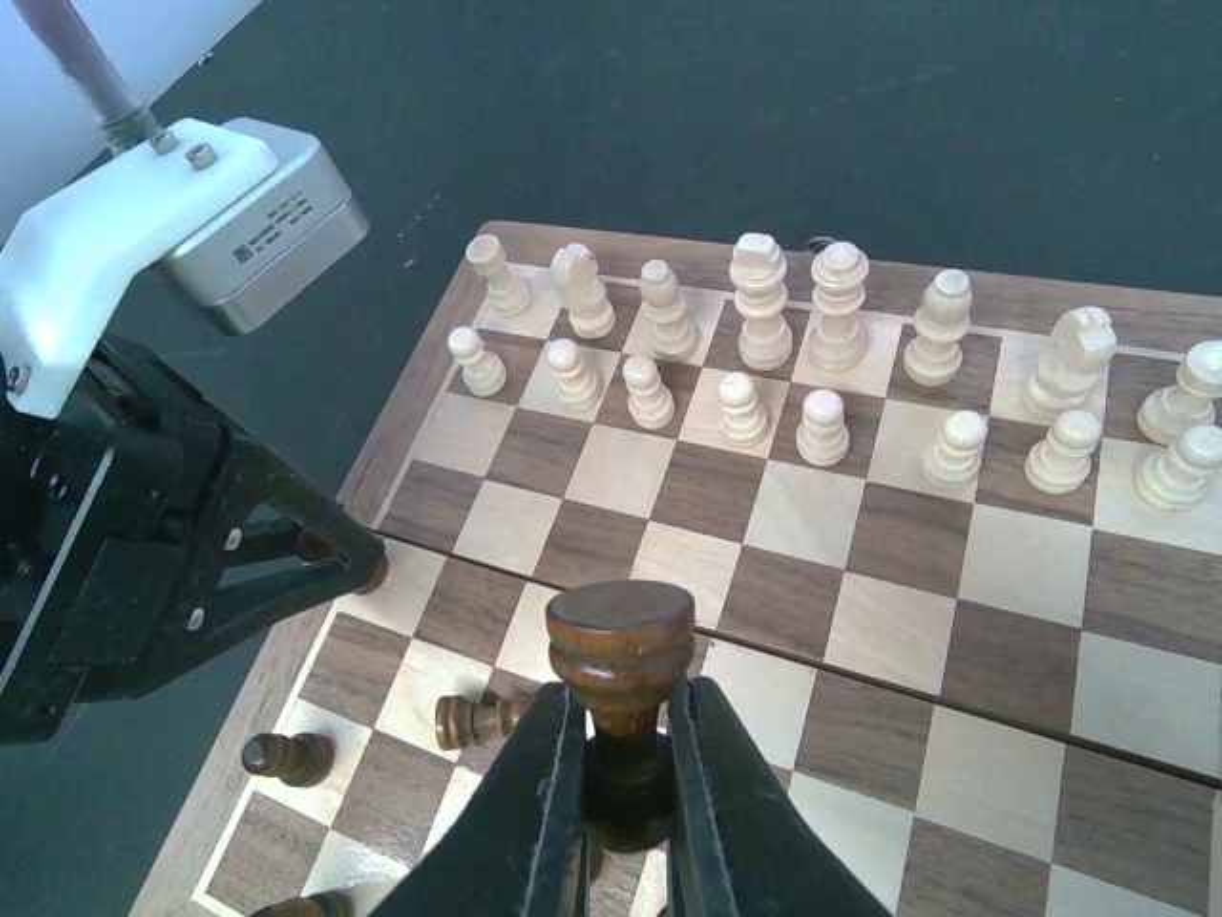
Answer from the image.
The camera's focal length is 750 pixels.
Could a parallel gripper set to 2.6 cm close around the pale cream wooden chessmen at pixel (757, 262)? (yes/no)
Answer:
Yes.
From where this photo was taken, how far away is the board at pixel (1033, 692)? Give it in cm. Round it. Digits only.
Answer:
19
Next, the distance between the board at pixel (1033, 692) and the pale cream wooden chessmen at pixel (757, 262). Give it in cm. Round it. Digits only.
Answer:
14
